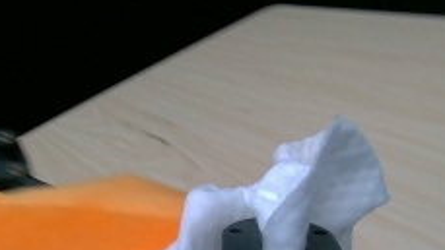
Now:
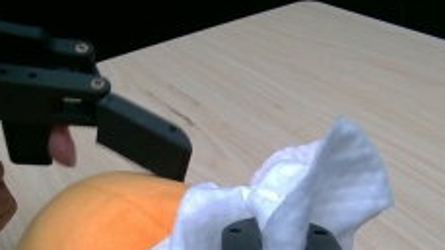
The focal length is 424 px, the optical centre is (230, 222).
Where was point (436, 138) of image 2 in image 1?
[399, 110]
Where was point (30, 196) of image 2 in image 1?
hidden
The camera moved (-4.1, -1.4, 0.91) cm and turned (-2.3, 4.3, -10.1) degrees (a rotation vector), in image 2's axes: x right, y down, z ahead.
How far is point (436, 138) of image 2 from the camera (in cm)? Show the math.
Same point in image 1: (399, 110)
Lens distortion: small
Without the rotation = (399, 110) rotated by (2.3, -4.3, 10.1) degrees = (383, 123)
Disparity in x = 383 - 436 = -53 px
Pixels from centre = 383 - 230 = 153 px
Depth = (focal length · move right - pixels from centre · move ahead) / disparity = (424 · (-4.1) - 153 · 0.91) / (-53) = (-1738.4 - 139.23) / (-53) = -1877.63 / (-53) = 35.4 cm
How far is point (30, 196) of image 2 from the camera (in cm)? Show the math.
Same point in image 1: hidden, so can't triangulate
Depth by eye ≈ 32.7 cm
